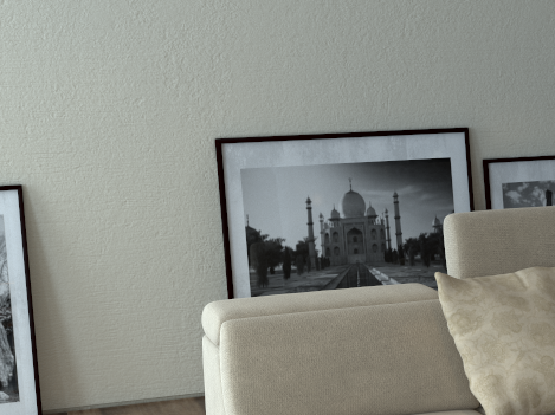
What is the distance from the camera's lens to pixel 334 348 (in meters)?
3.06

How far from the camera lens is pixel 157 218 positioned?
4514 millimetres

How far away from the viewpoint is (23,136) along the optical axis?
433 centimetres

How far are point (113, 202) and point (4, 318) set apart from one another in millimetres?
656

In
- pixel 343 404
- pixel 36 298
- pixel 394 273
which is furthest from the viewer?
pixel 394 273

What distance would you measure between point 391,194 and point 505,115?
2.26ft

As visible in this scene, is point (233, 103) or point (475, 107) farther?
point (475, 107)

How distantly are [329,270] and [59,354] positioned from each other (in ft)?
4.00

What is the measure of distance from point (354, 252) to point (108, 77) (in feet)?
4.25

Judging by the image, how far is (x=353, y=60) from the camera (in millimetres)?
4674

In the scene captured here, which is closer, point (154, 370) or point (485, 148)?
point (154, 370)

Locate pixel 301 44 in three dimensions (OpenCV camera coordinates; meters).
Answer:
(0.10, -0.70, 4.60)

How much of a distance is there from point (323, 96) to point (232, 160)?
500 mm

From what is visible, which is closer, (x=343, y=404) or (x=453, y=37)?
(x=343, y=404)

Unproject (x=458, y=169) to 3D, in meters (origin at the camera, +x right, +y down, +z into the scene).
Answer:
(0.83, -0.17, 4.81)

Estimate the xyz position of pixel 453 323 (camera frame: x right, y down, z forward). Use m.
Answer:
(0.52, 0.34, 3.06)

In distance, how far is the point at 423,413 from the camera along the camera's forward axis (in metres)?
3.09

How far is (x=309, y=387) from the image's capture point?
300cm

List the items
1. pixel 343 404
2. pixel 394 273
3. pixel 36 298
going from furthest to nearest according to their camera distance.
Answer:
pixel 394 273, pixel 36 298, pixel 343 404

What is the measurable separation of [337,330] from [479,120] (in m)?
2.08

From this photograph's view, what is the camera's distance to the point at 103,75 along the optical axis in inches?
173

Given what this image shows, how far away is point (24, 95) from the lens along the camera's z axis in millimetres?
4319

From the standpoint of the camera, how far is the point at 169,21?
4.44 meters
